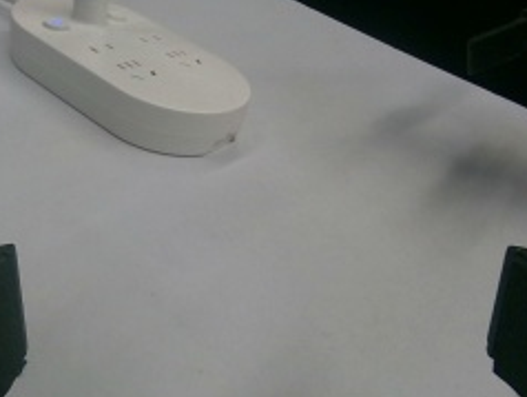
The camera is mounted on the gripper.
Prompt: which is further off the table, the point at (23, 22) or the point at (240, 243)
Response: The point at (23, 22).

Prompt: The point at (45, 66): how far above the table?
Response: 0.015 m.

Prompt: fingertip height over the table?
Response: 0.082 m.

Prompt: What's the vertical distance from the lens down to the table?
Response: 0.158 m.

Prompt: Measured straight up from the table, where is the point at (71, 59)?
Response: 0.030 m.

